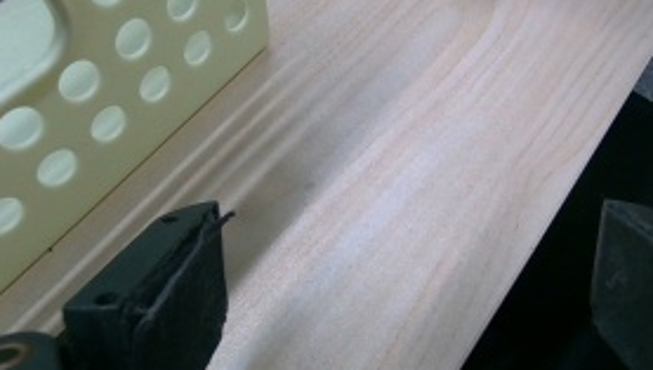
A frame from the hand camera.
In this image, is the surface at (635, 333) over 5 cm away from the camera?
Yep
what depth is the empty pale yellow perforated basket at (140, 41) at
Around 12 cm
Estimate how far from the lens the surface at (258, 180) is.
Around 14 cm
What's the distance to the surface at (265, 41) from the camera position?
Around 16 cm
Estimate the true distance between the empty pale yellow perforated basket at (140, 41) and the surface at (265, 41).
Around 5 cm
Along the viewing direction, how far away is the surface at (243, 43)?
Around 16 cm
